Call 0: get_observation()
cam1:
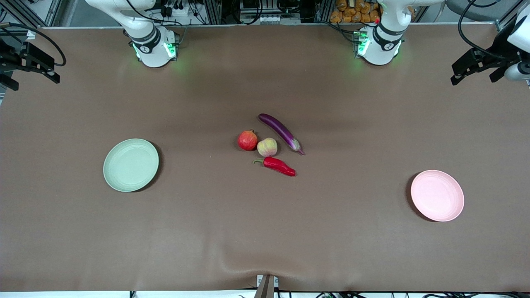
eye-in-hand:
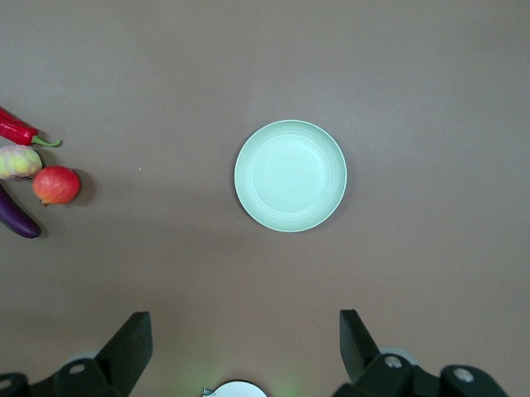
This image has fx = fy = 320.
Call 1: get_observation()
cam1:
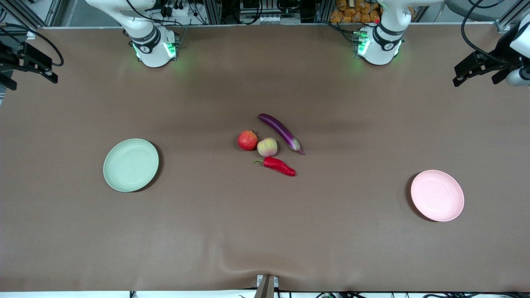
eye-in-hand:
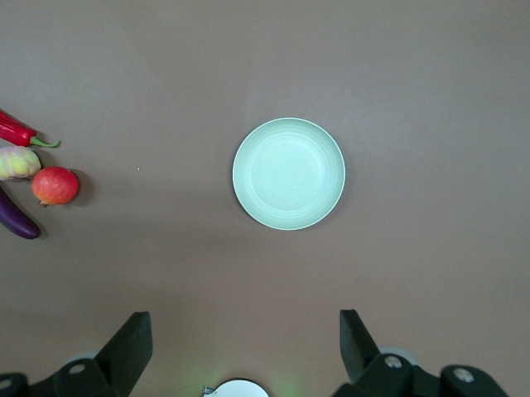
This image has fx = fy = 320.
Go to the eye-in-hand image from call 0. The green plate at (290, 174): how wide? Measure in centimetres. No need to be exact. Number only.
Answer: 23
